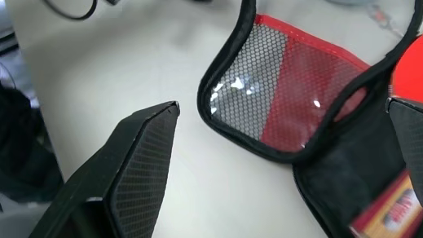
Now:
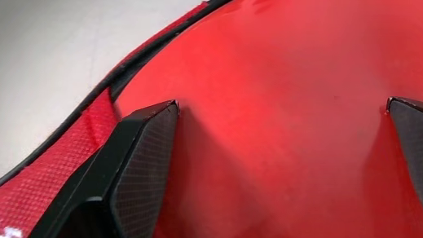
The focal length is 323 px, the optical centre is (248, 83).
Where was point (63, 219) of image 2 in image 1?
on the gripper
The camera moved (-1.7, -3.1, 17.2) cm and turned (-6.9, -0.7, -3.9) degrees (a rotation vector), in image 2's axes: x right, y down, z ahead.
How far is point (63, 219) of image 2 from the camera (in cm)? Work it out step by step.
Same point in image 1: it moves with the camera, so can't triangulate
Depth ≈ 5.5 cm
